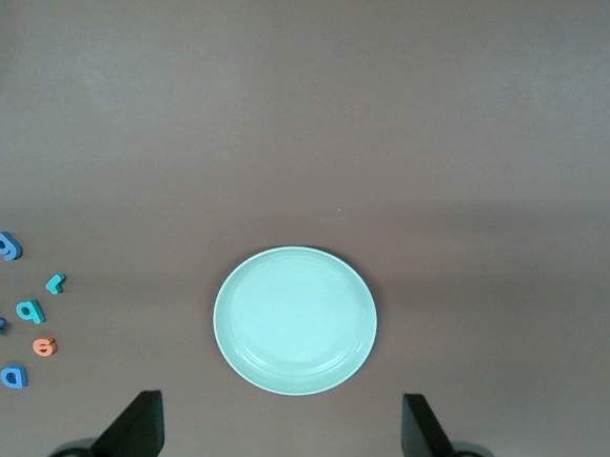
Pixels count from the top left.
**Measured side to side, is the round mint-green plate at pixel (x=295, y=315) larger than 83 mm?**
Yep.

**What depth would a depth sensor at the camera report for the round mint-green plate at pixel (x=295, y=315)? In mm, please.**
515 mm.

